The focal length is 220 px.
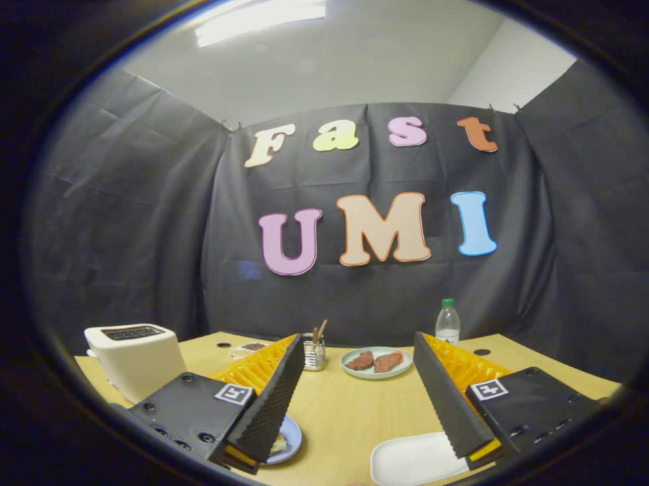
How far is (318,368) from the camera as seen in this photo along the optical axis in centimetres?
51.6

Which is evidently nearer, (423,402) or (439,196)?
(423,402)

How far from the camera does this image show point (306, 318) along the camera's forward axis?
87.1cm

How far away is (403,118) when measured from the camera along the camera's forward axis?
967 mm

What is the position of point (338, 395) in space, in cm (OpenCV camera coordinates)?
(1.2, 37.9, 37.1)

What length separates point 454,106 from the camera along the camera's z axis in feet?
3.025

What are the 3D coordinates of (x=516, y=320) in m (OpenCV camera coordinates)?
(0.777, 0.372, 0.600)

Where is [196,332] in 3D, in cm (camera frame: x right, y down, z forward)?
(-67.0, 49.2, 89.3)

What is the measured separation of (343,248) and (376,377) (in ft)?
1.897

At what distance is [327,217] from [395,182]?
341mm

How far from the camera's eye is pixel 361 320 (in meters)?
0.807

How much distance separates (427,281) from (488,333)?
14.59 inches

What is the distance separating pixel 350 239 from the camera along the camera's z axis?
88.9 cm

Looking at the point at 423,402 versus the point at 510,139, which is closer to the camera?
the point at 423,402

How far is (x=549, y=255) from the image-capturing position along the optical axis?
59.3cm

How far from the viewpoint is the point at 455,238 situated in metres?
0.775

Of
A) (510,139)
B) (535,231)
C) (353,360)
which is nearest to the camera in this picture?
(353,360)

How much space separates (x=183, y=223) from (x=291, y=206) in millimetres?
571

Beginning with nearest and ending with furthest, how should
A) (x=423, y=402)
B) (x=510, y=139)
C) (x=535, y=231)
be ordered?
(x=423, y=402) → (x=535, y=231) → (x=510, y=139)

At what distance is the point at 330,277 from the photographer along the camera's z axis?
0.881 m

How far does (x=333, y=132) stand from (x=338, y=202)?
48.7cm

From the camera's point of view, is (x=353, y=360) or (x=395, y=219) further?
(x=395, y=219)

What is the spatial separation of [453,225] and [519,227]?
31.8 centimetres
